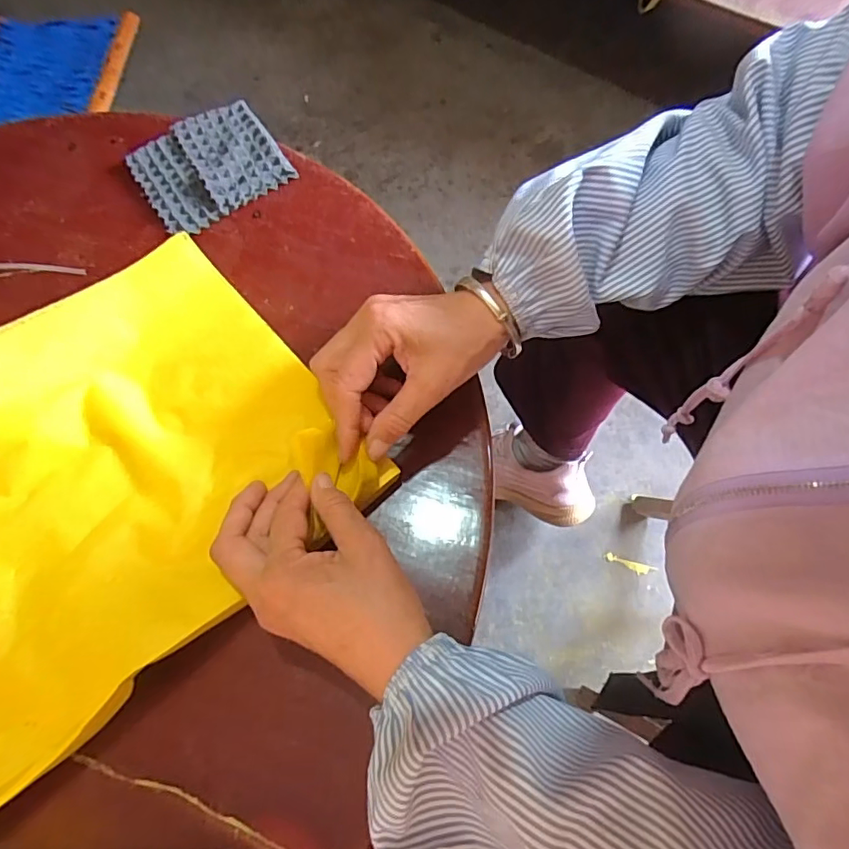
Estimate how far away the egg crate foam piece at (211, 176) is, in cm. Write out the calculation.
Opposite edges: (147, 200), (269, 131)
Physical size ≈ 13.1 cm
Apparent size = √((269 - 147)² + (200 - 131)²) = 140 px
Focal length ≈ 530 px
Depth = focal length · physical size / apparent size = 530 · 13.1 / 140 = 49.6 cm
